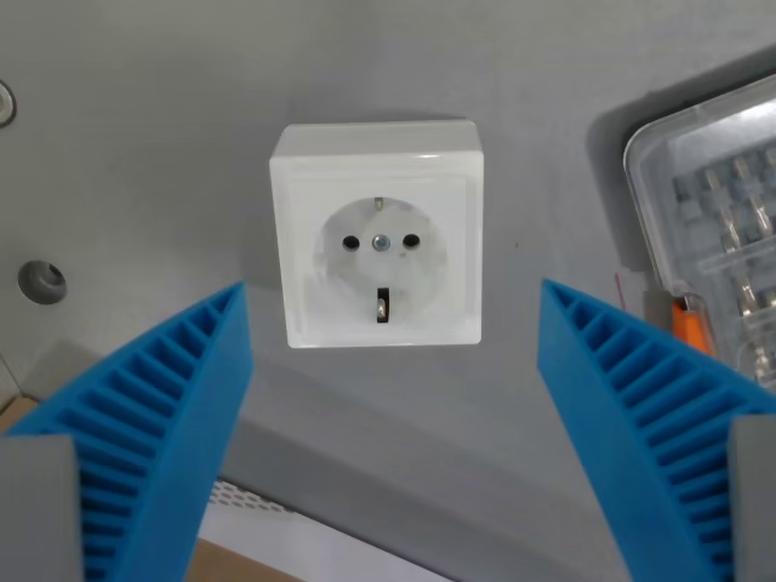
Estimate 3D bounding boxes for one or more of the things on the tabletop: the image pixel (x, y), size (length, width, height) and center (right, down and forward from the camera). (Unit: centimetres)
white power socket: [380, 226]; [6.2, 6.0, 5.0]; [-0.2, -2.1, 23.8] cm

